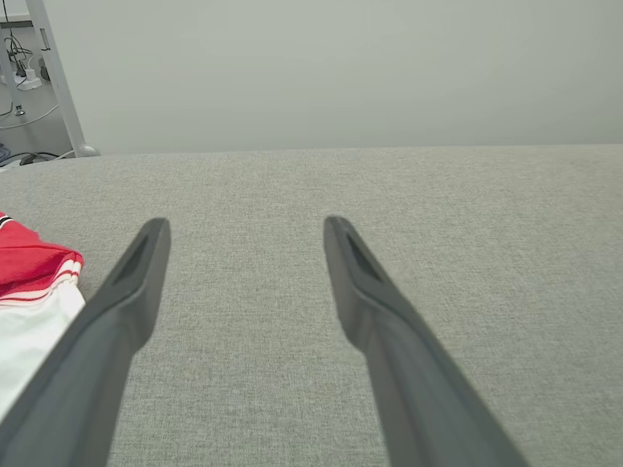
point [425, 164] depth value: 44.3 centimetres
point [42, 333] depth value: 20.8 centimetres
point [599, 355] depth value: 27.0 centimetres
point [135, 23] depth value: 53.8 centimetres
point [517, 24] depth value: 61.0 centimetres
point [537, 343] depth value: 27.1 centimetres
